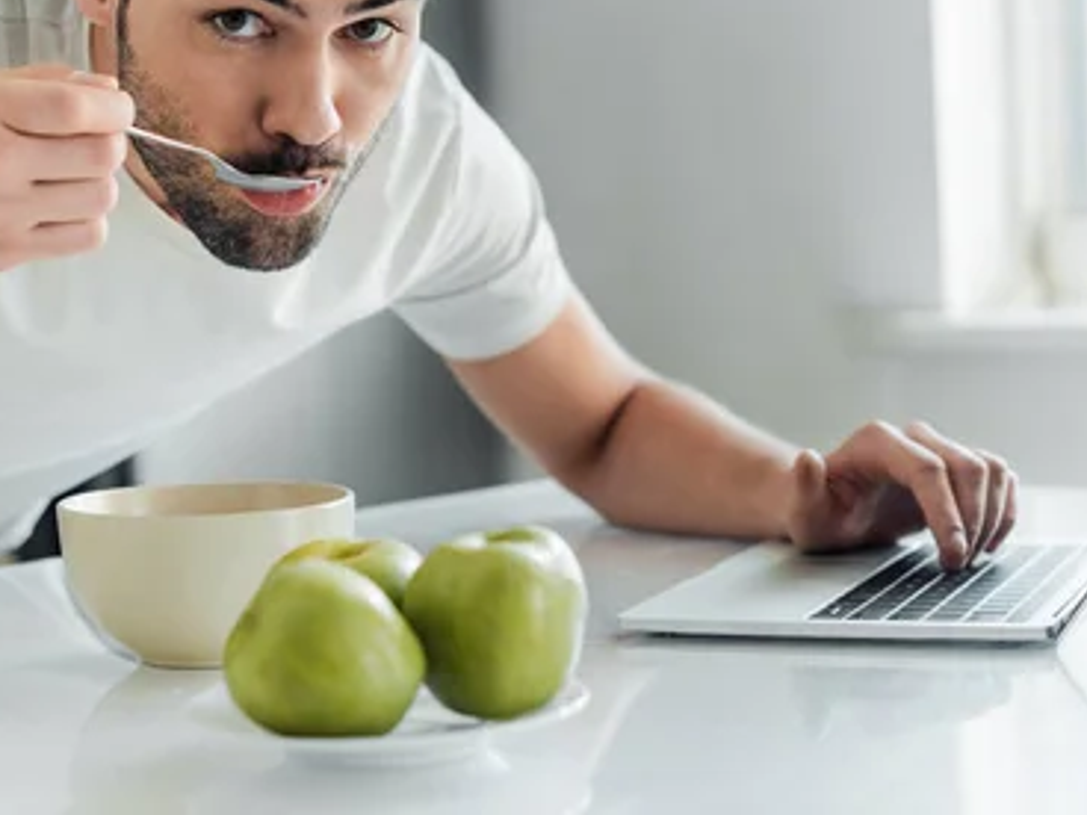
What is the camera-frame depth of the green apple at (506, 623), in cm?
87.1
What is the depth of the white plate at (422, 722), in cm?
85.4
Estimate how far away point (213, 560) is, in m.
1.04
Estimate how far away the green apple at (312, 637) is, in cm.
83.7
